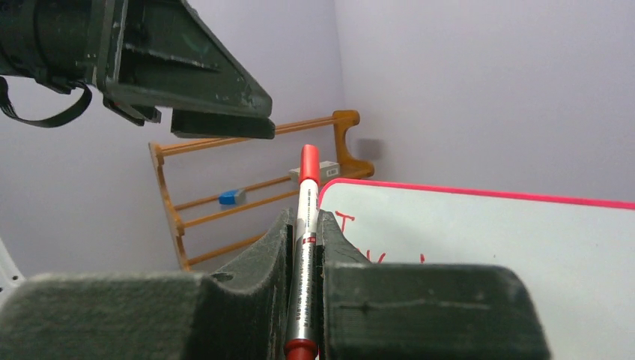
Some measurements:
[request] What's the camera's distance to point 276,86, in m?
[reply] Around 0.85 m.
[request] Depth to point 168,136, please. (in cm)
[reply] That's 73 cm.
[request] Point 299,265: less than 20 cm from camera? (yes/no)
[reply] yes
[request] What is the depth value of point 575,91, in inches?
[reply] 19 in or so.
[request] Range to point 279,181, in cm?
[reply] Close to 85 cm.
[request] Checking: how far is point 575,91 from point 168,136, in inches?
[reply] They're about 30 in apart.
